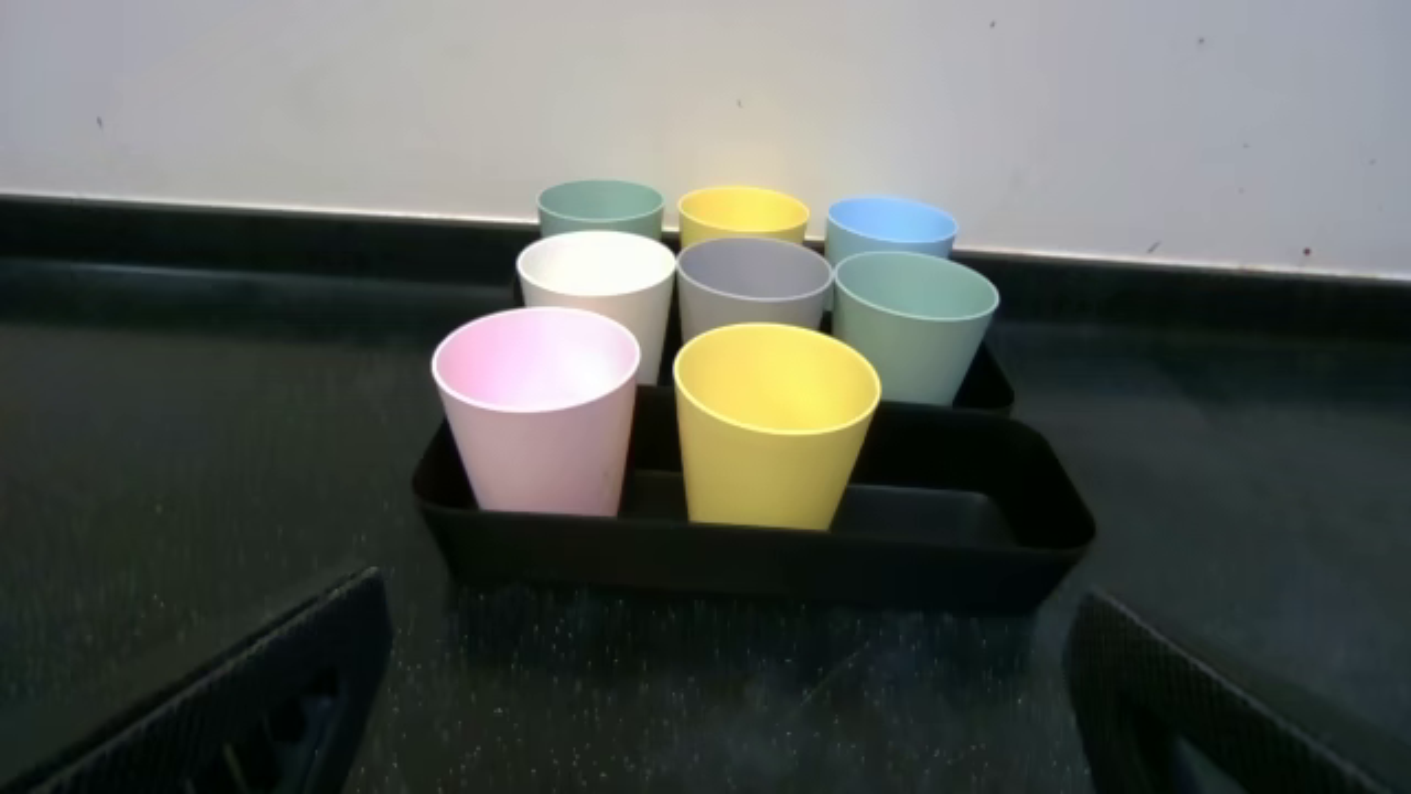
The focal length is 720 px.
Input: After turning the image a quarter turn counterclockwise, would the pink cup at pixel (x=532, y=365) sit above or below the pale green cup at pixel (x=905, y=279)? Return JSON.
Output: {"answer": "below"}
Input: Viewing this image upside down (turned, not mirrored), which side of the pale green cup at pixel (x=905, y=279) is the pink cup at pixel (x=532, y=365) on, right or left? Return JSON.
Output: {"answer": "right"}
